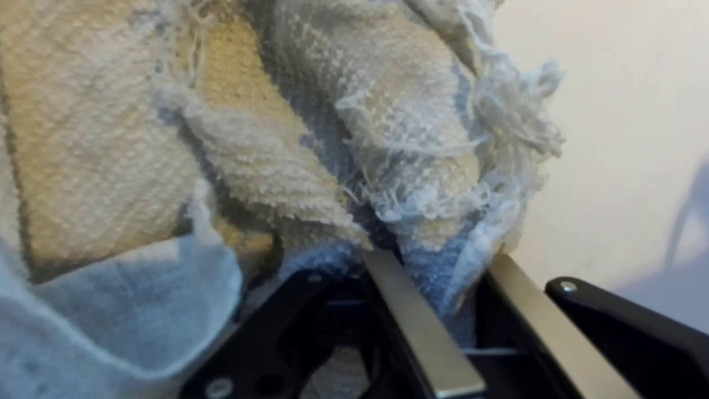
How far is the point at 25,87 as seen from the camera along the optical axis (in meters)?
0.113

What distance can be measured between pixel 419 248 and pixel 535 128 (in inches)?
1.91

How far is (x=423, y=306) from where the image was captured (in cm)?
10.1

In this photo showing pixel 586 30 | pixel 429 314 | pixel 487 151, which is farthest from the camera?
pixel 586 30

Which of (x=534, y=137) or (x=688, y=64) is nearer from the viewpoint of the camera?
(x=534, y=137)

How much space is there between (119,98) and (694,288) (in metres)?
0.312

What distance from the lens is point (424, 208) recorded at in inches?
4.57

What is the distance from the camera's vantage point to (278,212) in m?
0.127

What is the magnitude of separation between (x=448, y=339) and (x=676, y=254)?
0.735 feet

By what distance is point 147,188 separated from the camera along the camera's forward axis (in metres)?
0.123

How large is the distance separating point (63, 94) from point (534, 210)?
193 millimetres

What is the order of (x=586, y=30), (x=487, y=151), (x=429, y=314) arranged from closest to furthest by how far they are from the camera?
(x=429, y=314)
(x=487, y=151)
(x=586, y=30)

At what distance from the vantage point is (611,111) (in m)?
0.207

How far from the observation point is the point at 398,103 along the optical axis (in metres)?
0.121

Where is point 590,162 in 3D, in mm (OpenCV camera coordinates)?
(119, -19, 207)

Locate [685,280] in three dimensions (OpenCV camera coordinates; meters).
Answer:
(0.197, 0.048, 0.242)

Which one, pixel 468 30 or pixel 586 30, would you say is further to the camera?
pixel 586 30

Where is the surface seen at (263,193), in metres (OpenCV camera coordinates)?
(-0.028, -0.002, 0.124)

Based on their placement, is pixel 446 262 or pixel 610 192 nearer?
pixel 446 262

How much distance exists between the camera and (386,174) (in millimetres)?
122

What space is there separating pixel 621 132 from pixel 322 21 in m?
0.173

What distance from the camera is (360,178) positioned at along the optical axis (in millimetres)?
130

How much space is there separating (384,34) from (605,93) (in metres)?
0.143
